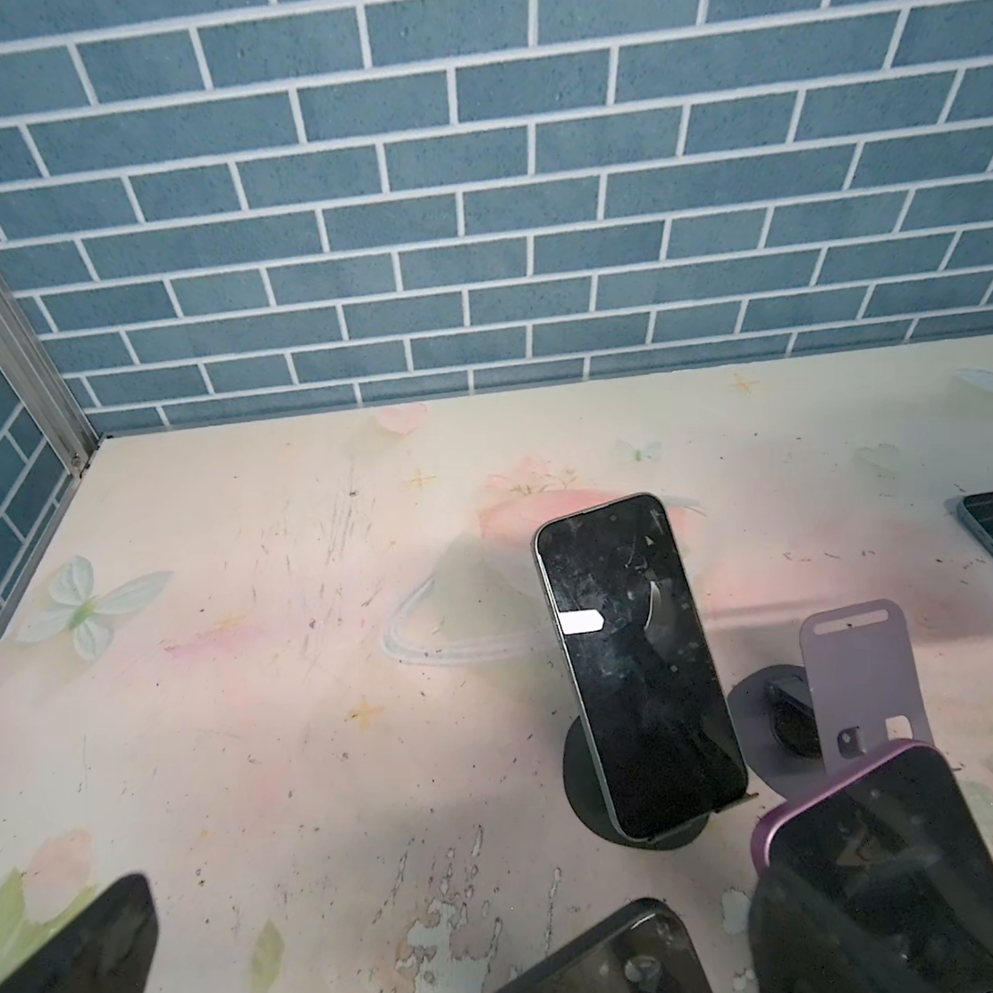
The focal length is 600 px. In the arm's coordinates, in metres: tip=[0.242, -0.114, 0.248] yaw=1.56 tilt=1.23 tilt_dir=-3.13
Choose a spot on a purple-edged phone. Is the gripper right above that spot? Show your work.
Purple-edged phone: pixel (878, 951)
Where the gripper would land: below the picture
Offset right in the picture ≈ 0.054 m
Offset up in the picture ≈ -0.011 m (measured in the arm's xy plane; from this camera angle, the point appears above the landing spot)
Picture right, in the arm's axes = (cos(yaw), sin(yaw)) = (cos(1.56), sin(1.56)) = (0.011, 1.000)
Picture up, in the arm's axes = (-sin(yaw), cos(yaw)) = (-1.000, 0.011)
Move = offset right × picture right + offset up × picture up = 0.054 × (0.011, 1.000) + (-0.011) × (-1.000, 0.011) = (0.012, 0.054) m
Target = tip + move = (0.242, -0.114) + (0.012, 0.054) = (0.254, -0.060) m
Distance to move = √(0.012² + 0.054²) = 0.055 m
Lined up (within 0.02 m)? 0.055 ≥ 0.02, so no
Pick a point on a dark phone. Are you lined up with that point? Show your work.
Dark phone: pixel (658, 719)
Where the gripper would land: below the picture
Offset right in the picture ≈ 0.095 m
Offset up in the picture ≈ 0.115 m
Picture right, in the arm's axes = (cos(yaw), sin(yaw)) = (cos(1.56), sin(1.56)) = (0.011, 1.000)
Picture up, in the arm's axes = (-sin(yaw), cos(yaw)) = (-1.000, 0.011)
Move = offset right × picture right + offset up × picture up = 0.095 × (0.011, 1.000) + 0.115 × (-1.000, 0.011) = (-0.114, 0.096) m
Target = tip + move = (0.242, -0.114) + (-0.114, 0.096) = (0.128, -0.018) m
Distance to move = √((-0.114)² + 0.096²) = 0.149 m
Lined up (within 0.02 m)? 0.149 ≥ 0.02, so no
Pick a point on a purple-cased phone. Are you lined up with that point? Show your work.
Purple-cased phone: pixel (890, 750)
Where the gripper would land: below the picture
Offset right in the picture ≈ 0.140 m
Offset up in the picture ≈ 0.061 m
Picture right, in the arm's axes = (cos(yaw), sin(yaw)) = (cos(1.56), sin(1.56)) = (0.011, 1.000)
Picture up, in the arm's axes = (-sin(yaw), cos(yaw)) = (-1.000, 0.011)
Move = offset right × picture right + offset up × picture up = 0.140 × (0.011, 1.000) + 0.061 × (-1.000, 0.011) = (-0.059, 0.141) m
Target = tip + move = (0.242, -0.114) + (-0.059, 0.141) = (0.183, 0.027) m
Distance to move = √((-0.059)² + 0.141²) = 0.153 m
Lined up (within 0.02 m)? 0.153 ≥ 0.02, so no
